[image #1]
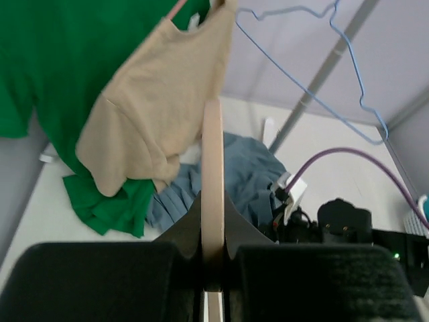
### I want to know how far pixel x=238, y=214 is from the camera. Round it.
~11 centimeters

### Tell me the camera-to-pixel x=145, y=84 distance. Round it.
~41 centimeters

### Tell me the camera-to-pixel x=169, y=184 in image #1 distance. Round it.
~63 centimeters

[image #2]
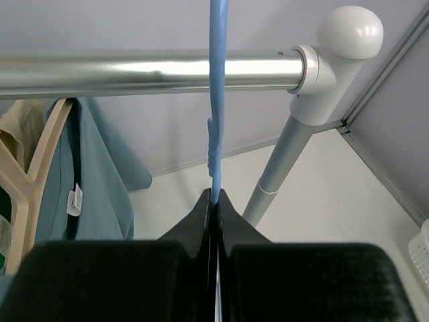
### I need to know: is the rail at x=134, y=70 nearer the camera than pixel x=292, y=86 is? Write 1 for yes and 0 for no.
1

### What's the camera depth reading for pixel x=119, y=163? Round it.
~49 centimeters

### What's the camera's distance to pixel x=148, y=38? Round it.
~40 centimeters

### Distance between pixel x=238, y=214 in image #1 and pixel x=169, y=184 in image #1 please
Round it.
~53 centimeters

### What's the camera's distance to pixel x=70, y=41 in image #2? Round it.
~35 centimeters

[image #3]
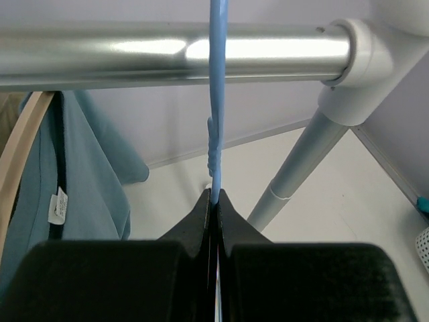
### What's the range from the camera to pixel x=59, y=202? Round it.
~22 centimeters

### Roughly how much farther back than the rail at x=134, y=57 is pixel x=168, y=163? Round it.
~58 centimeters

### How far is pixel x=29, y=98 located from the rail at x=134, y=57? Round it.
~20 centimeters

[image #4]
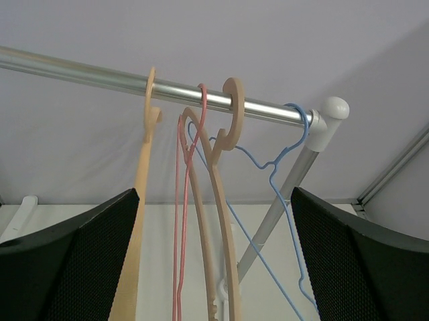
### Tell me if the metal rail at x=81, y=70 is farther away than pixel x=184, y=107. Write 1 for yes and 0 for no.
0

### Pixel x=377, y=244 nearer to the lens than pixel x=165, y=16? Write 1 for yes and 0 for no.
1

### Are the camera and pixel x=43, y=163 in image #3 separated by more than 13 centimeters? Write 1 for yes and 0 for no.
1

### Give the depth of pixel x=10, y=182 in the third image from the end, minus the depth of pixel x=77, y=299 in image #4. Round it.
7 centimeters

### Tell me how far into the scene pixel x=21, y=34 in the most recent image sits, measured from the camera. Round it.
~43 centimeters

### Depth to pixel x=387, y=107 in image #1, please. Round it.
~101 centimeters

